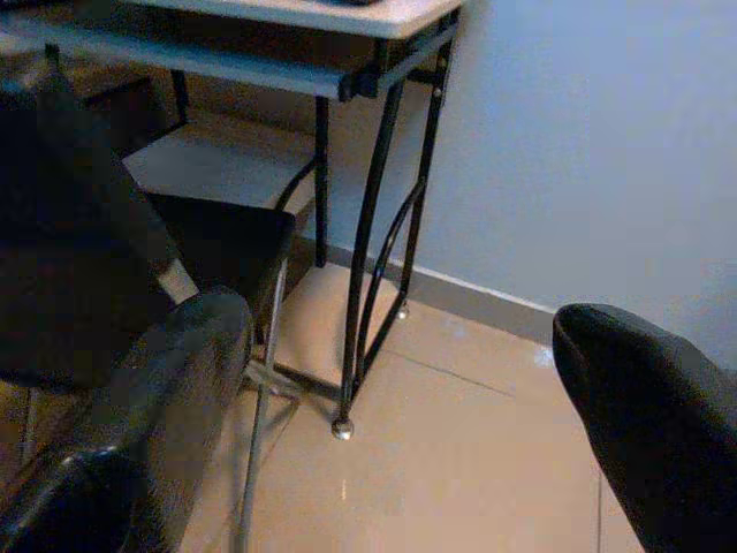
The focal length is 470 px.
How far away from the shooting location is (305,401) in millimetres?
935

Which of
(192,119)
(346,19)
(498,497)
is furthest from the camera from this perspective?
(192,119)

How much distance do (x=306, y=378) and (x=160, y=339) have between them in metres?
0.907

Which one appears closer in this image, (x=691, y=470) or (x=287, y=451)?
(x=691, y=470)

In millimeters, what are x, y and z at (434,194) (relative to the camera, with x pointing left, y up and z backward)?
(-133, 158, -962)

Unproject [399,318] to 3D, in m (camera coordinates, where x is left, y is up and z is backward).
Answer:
(-0.069, -0.114, -1.112)

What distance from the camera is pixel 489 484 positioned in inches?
32.02

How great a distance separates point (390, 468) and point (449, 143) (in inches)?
23.84

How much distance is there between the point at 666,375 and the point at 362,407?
2.931ft

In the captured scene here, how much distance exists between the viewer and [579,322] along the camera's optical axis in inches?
3.54

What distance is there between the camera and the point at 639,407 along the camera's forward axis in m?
0.073

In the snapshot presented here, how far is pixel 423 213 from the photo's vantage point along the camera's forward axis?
1004mm

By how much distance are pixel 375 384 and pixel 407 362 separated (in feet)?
0.285

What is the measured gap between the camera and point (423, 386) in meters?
0.956

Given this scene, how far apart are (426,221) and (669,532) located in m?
0.960

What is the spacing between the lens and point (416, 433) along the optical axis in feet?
2.887

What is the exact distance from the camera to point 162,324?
0.076 m

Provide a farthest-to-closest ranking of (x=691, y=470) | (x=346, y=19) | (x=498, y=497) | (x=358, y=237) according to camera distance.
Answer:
(x=498, y=497) → (x=358, y=237) → (x=346, y=19) → (x=691, y=470)

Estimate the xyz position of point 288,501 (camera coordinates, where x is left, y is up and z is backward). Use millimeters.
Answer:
(139, -392, -790)

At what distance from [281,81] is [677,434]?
476mm

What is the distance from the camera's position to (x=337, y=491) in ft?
2.641

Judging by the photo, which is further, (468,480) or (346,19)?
(468,480)
